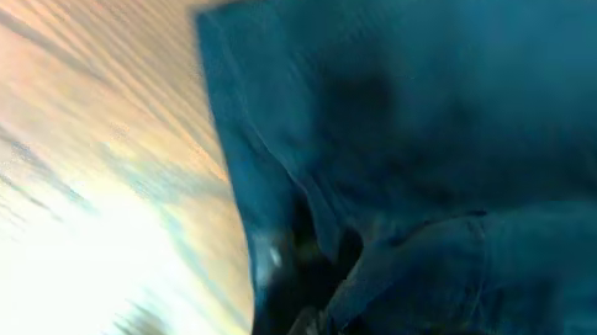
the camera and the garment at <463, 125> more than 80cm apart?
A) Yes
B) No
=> B) No
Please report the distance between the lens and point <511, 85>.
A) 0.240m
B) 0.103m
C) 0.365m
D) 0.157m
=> C) 0.365m
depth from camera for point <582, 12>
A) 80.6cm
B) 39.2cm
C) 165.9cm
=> B) 39.2cm
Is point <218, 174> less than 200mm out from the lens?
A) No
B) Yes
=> A) No
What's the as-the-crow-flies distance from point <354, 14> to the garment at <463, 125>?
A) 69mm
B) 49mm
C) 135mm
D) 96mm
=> C) 135mm
